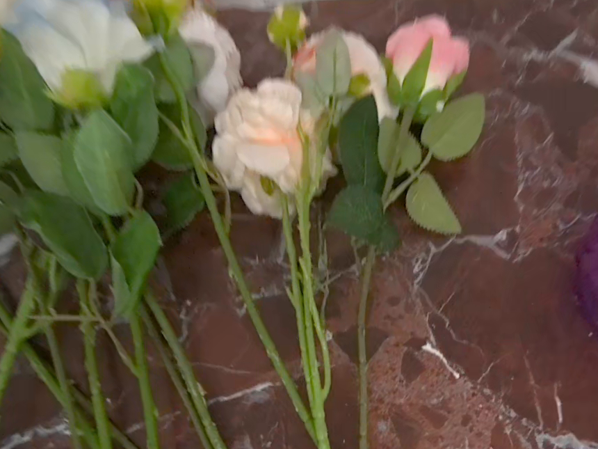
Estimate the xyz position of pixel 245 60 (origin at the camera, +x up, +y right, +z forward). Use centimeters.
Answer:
(11.8, -3.7, 38.0)

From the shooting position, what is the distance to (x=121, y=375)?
0.970 ft

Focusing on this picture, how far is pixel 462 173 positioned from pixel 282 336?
0.525 feet

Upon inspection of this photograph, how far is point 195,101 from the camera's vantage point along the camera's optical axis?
0.324m

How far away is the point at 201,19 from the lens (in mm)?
327

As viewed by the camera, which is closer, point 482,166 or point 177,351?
point 177,351

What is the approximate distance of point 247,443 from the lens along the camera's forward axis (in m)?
0.269

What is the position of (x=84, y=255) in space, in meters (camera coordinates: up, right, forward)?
(-0.016, -0.110, 0.276)

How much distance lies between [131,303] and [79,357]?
2.18 inches

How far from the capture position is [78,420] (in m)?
0.280

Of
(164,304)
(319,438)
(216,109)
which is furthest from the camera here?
(216,109)

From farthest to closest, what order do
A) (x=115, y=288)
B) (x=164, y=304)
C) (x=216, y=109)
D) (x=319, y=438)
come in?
(x=216, y=109) → (x=164, y=304) → (x=115, y=288) → (x=319, y=438)

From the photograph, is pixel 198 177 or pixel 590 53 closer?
pixel 198 177

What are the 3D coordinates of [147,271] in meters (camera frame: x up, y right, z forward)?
(-0.025, -0.080, 0.281)

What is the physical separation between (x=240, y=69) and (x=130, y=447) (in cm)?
25.0

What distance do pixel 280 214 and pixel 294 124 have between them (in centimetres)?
5.4

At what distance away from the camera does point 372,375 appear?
10.73 inches

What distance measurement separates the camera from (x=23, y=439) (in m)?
0.290

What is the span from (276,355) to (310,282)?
4.1 cm

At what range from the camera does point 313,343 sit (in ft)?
0.839

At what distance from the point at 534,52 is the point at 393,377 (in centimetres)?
26.3

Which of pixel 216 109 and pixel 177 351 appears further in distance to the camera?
pixel 216 109

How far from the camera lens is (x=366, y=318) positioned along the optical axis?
286 mm
